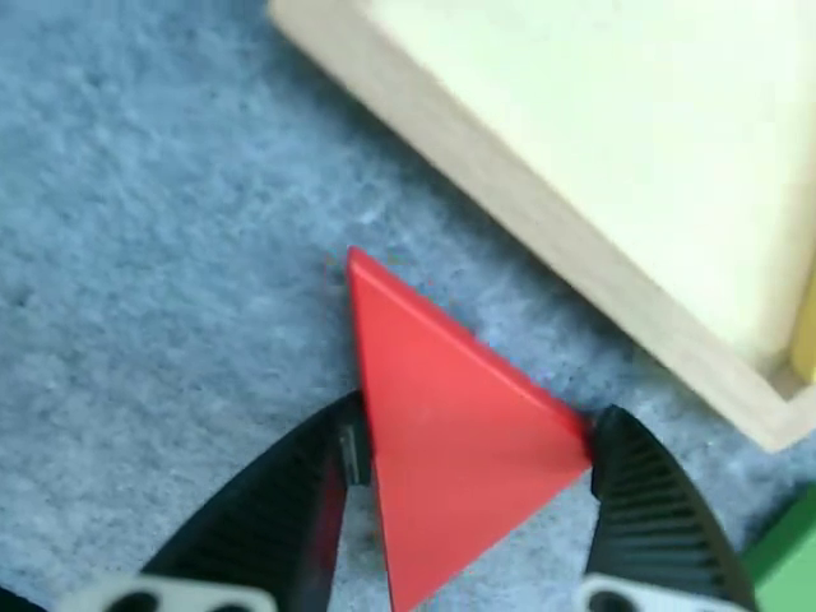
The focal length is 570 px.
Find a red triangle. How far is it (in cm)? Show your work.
Location: (474, 446)
Opposite edges: (371, 430), (563, 404)
Apparent size = sqrt((563 - 371)**2 + (430 - 404)**2) = 194 px
Real size ~ 3.7 cm
Depth = focal length * real size / apparent size = 570 * 3.7 / 194 = 10.9 cm
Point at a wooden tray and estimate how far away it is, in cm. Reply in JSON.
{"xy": [635, 137], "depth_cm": 8.8}
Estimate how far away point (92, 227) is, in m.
0.100
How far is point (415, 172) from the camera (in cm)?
9.4
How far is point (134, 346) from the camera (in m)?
0.112
